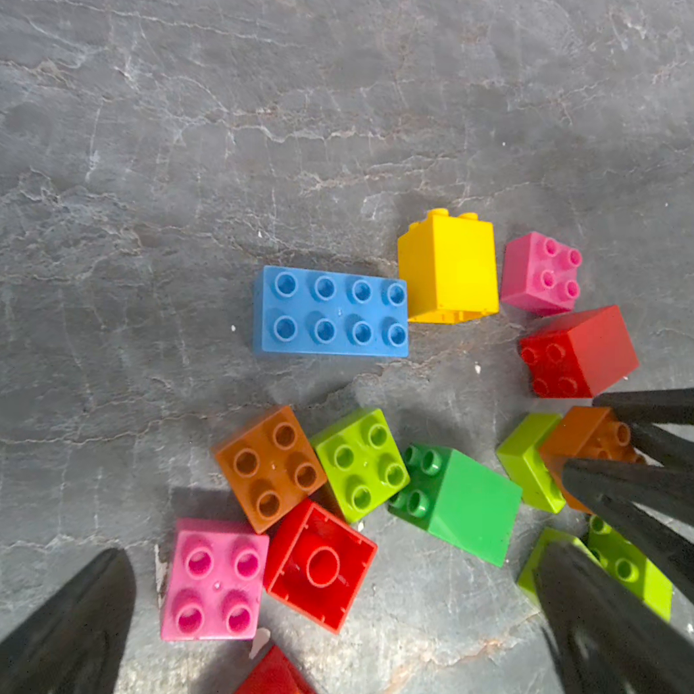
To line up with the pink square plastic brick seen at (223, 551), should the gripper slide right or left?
left
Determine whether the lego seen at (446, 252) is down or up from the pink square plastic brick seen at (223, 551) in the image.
up
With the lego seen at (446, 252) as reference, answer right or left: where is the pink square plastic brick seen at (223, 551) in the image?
left
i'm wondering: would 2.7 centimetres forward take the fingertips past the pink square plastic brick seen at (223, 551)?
No
